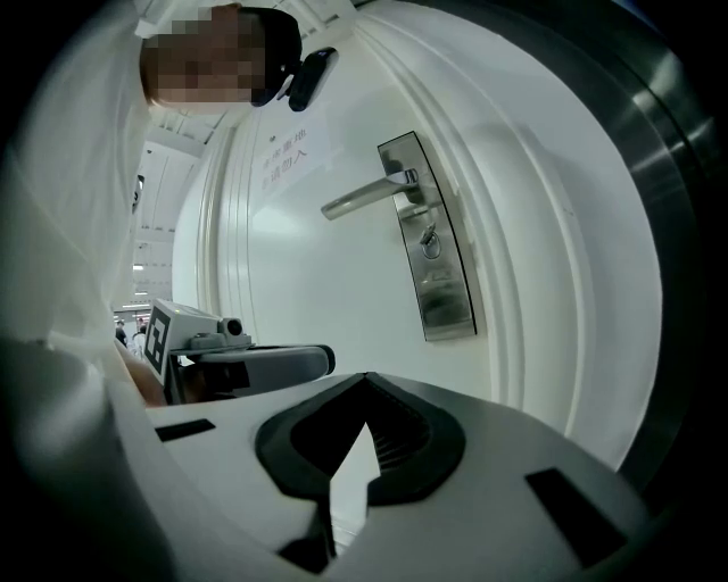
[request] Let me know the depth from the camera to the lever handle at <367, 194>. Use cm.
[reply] 18.3 centimeters.
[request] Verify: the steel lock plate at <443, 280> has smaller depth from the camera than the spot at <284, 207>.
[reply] Yes.
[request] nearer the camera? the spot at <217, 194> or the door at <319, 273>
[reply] The door at <319, 273>.
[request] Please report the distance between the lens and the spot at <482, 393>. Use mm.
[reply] 181 millimeters.
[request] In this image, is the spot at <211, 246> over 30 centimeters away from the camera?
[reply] Yes.
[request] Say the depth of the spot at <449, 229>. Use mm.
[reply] 195 millimeters.
